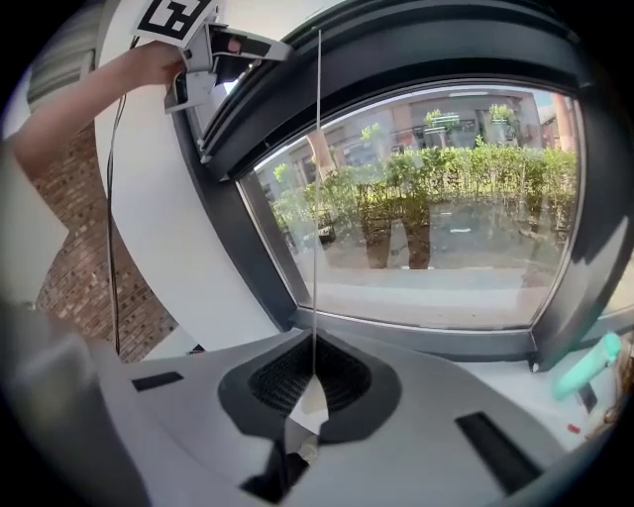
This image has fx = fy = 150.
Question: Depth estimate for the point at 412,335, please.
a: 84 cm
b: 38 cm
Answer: b: 38 cm

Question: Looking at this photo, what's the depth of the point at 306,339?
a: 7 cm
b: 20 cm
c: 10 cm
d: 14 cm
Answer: c: 10 cm

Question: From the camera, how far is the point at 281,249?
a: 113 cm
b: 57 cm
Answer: b: 57 cm

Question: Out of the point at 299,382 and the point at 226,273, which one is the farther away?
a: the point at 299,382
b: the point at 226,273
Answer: b: the point at 226,273

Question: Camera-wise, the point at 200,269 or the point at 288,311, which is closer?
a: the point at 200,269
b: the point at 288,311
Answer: a: the point at 200,269

